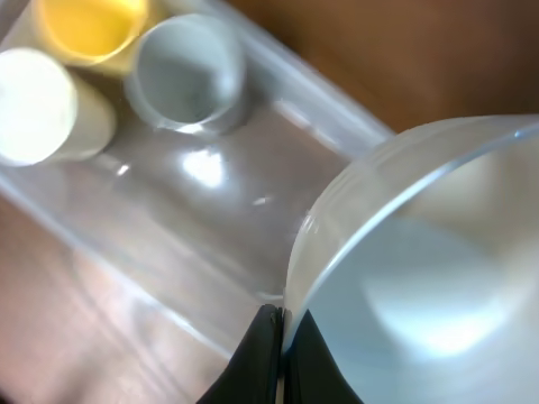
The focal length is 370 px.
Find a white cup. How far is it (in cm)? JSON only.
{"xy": [39, 116], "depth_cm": 25.5}
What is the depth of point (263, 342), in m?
0.07
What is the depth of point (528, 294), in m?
0.13
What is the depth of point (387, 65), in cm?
32.7
